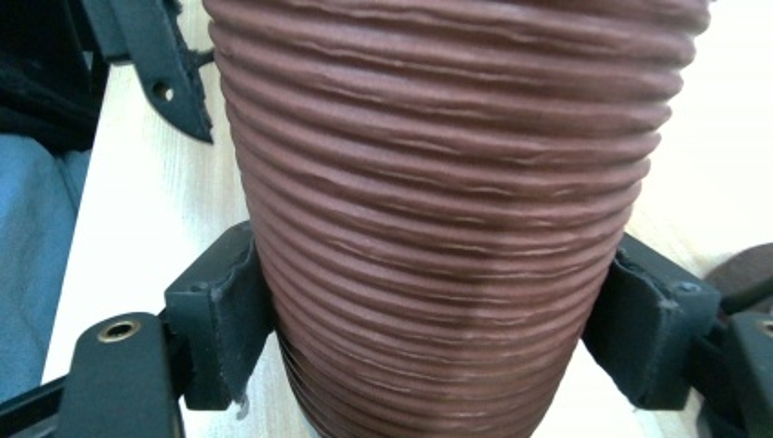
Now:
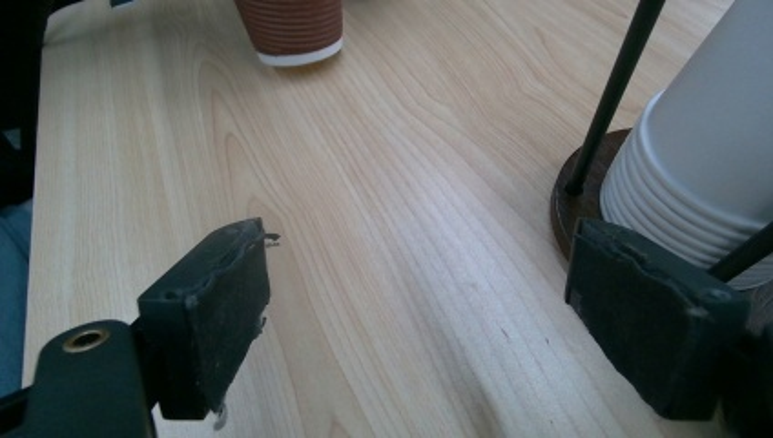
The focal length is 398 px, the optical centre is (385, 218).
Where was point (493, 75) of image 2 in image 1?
hidden
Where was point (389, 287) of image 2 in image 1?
hidden
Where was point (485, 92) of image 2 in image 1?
hidden
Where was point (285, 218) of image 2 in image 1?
hidden
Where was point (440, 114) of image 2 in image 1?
hidden
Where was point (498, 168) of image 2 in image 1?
hidden
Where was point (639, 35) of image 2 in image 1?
out of view
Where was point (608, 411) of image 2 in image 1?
out of view
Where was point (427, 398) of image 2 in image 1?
out of view
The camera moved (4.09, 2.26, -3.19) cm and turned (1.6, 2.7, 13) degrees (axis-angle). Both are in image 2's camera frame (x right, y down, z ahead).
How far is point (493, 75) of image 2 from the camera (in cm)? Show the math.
Match in image 1: hidden, so can't triangulate
Depth ≈ 25.9 cm
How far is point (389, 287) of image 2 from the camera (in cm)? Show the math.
Match in image 1: hidden, so can't triangulate
Depth ≈ 18.8 cm
